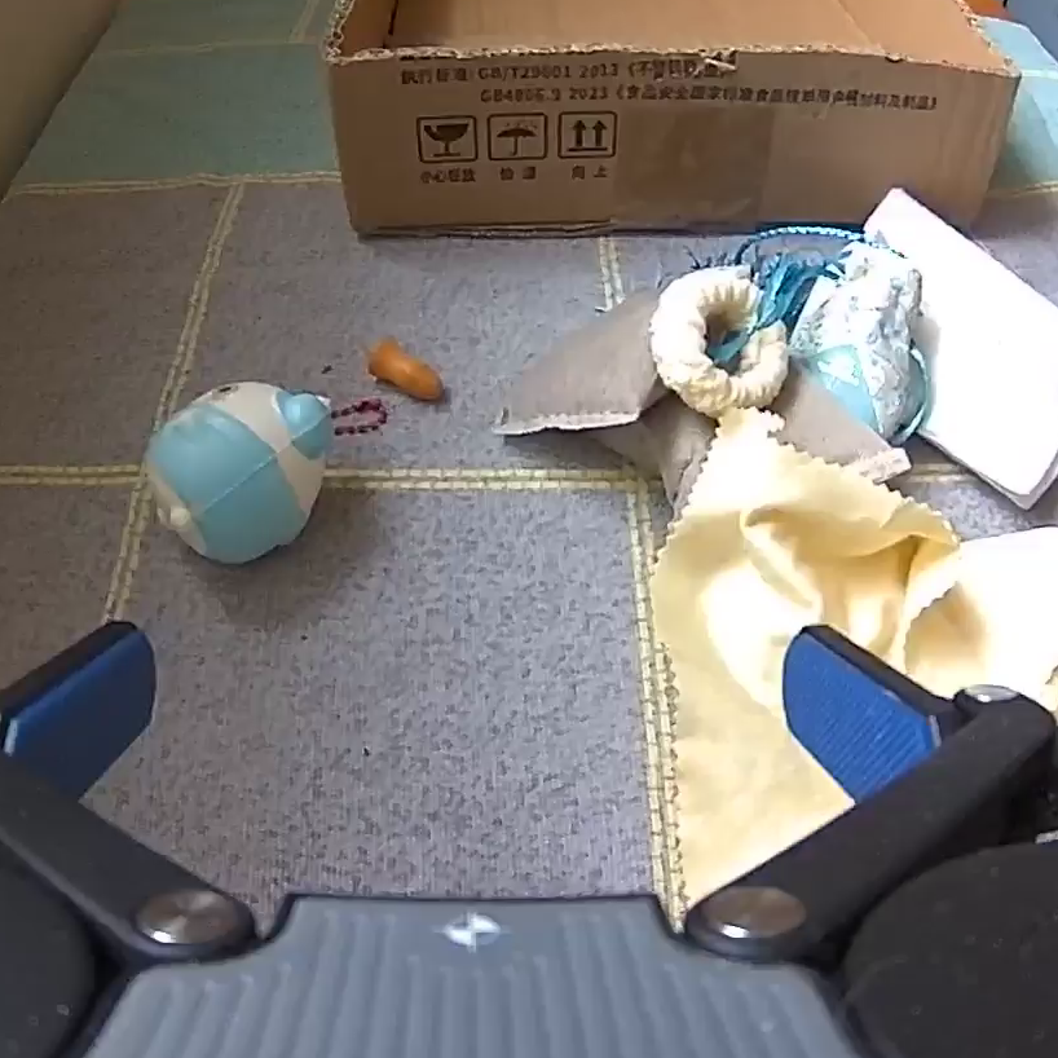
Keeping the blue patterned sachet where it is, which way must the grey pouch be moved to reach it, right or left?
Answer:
Right.
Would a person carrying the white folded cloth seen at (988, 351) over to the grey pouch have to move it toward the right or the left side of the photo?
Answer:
Left.
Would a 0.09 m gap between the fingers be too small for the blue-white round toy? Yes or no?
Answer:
No.
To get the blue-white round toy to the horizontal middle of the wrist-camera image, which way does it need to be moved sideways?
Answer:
Right.
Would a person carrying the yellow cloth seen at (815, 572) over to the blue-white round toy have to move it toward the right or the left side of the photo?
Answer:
Left.
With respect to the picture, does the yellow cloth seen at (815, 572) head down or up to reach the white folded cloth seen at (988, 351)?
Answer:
Up.
